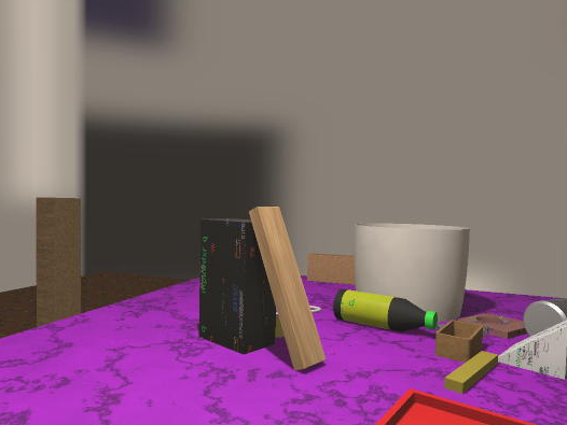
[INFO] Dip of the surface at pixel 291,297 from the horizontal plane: 66 deg
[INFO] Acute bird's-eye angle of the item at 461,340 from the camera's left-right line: 55 deg
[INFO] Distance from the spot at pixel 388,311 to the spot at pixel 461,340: 0.143 m
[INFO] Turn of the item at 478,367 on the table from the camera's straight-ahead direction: 42 deg
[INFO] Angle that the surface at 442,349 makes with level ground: 90 deg
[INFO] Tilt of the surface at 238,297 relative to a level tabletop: 90 deg
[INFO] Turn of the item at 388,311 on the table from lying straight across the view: 35 deg
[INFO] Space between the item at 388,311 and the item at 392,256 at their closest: 0.034 m
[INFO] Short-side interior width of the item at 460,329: 0.041 m
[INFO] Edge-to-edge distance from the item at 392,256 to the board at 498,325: 0.023 m
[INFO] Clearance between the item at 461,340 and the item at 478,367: 0.007 m
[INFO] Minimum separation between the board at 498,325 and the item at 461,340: 0.077 m
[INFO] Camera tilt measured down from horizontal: 1 deg
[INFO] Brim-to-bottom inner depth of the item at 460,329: 0.030 m
